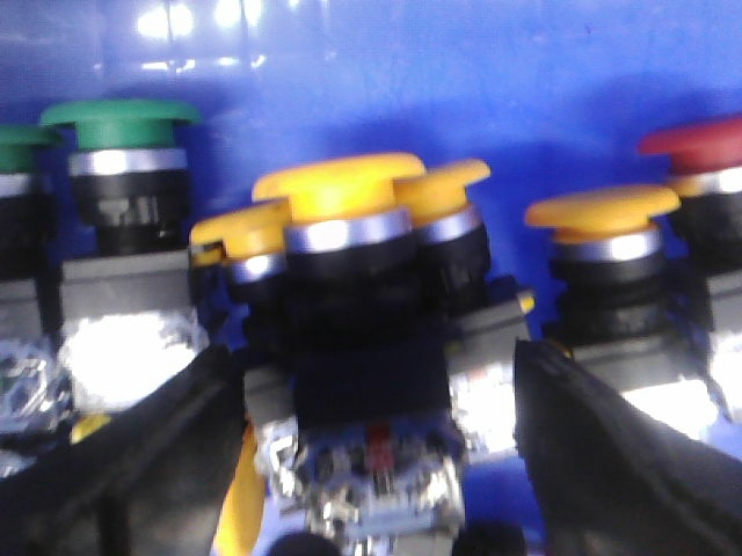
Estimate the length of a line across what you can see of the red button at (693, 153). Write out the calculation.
Physical size ≈ 1.2 cm
Edges: (689, 126), (697, 172)
Size in the image = √((697 − 689)² + (172 − 126)²) = 47 px
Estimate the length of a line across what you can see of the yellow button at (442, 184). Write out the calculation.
Physical size ≈ 1.2 cm
Edges: (438, 168), (451, 213)
Size in the image = √((451 − 438)² + (213 − 168)²) = 47 px
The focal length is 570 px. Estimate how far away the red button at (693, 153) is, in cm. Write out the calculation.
Depth = focal length × physical size ÷ size in the image = 570 × 1.2 ÷ 47 = 14.6 cm
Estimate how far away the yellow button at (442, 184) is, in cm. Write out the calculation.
Depth = focal length × physical size ÷ size in the image = 570 × 1.2 ÷ 47 = 14.6 cm
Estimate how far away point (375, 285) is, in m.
0.120
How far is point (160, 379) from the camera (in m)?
0.147
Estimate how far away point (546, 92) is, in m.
0.171
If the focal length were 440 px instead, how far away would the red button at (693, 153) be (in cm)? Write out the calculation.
Depth = focal length × physical size ÷ size in the image = 440 × 1.2 ÷ 47 = 11.2 cm
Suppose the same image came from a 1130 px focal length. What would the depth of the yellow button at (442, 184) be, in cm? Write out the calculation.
Depth = focal length × physical size ÷ size in the image = 1130 × 1.2 ÷ 47 = 28.9 cm
